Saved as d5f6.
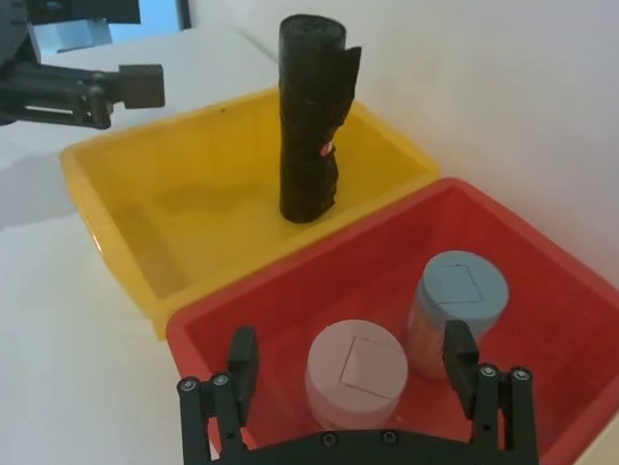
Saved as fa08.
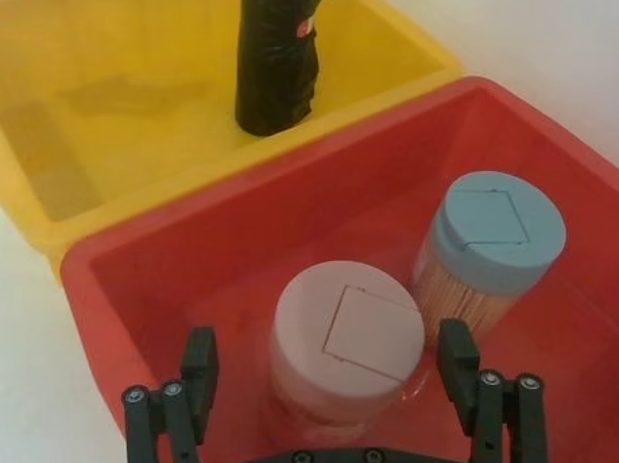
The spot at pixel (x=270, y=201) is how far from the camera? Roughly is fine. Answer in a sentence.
The range from the camera to the spot at pixel (x=270, y=201) is 0.24 meters.
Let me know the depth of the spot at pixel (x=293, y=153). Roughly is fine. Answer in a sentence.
Seen from the camera, the spot at pixel (x=293, y=153) lies at a depth of 0.24 meters.
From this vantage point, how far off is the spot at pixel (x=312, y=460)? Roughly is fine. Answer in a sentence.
The spot at pixel (x=312, y=460) appears at a camera distance of 0.11 meters.
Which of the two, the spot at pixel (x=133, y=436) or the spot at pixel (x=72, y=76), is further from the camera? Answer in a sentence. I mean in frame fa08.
Comparing the spot at pixel (x=133, y=436) with the spot at pixel (x=72, y=76), the object at greater depth is the spot at pixel (x=72, y=76).
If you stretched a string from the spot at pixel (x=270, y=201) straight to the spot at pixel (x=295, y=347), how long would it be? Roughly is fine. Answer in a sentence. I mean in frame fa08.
As the crow flies, the spot at pixel (x=270, y=201) to the spot at pixel (x=295, y=347) is 0.09 meters.
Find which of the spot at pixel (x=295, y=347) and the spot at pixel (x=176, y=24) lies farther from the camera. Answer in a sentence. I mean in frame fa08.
Comparing the spot at pixel (x=295, y=347) with the spot at pixel (x=176, y=24), the object at greater depth is the spot at pixel (x=176, y=24).
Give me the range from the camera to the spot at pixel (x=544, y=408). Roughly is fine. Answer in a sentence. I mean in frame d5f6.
Measured from the camera, the spot at pixel (x=544, y=408) is 0.29 meters away.
